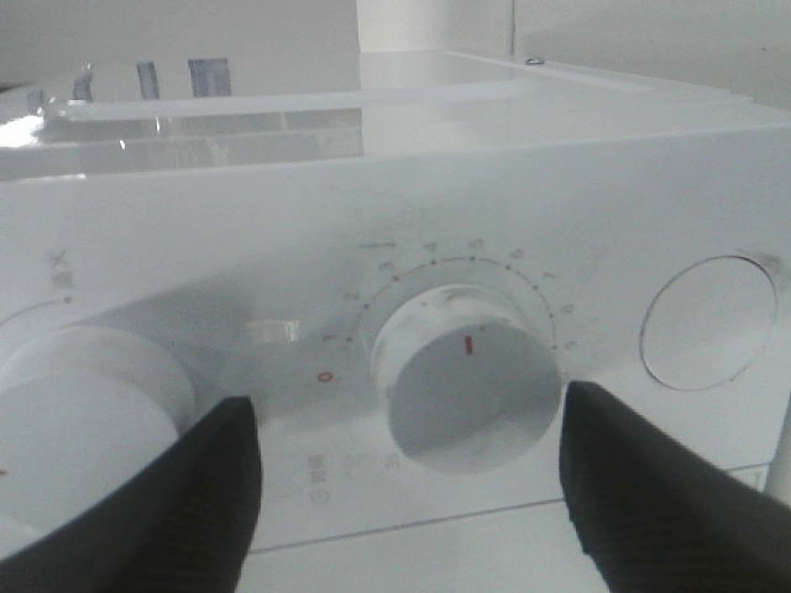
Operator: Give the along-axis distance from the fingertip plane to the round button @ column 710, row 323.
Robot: Depth-wise, along the approach, the round button @ column 710, row 323 lies in front of the fingers by 2.9 cm.
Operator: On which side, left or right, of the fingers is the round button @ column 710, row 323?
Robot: For alignment with the round button @ column 710, row 323, the direction of travel is right.
